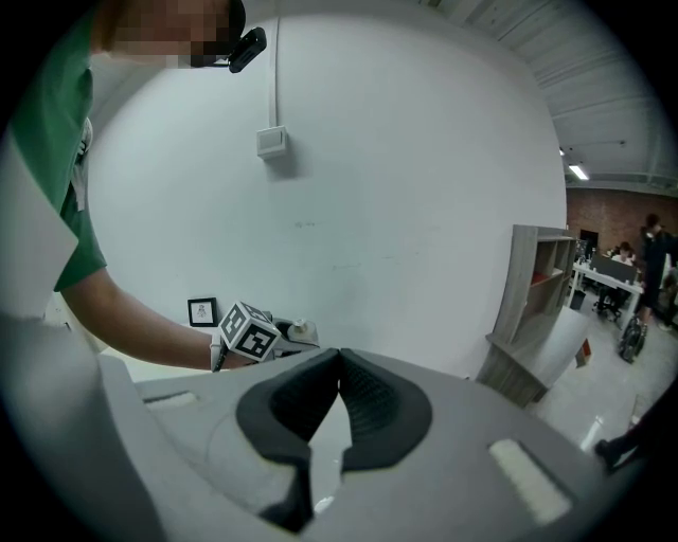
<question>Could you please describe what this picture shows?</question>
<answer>A fisheye view past a gripper's dark fingers shows a person reaching in from the left in front of a plain wall, with shelving and an office area with people on the right.</answer>
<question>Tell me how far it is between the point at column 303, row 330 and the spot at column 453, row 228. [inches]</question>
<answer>24.3 in</answer>
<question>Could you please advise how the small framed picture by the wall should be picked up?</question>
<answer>Please grip it gently by the edges of its frame, keeping clear of the front.</answer>
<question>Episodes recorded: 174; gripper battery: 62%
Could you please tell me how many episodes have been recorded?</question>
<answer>174 episodes have been recorded.</answer>
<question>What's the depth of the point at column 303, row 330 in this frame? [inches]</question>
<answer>13.2 in</answer>
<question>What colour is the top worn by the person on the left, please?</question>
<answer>The person's top is green.</answer>
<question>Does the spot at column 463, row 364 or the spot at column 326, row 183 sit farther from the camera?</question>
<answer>the spot at column 463, row 364</answer>
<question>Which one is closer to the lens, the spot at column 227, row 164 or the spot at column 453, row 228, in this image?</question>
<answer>the spot at column 227, row 164</answer>
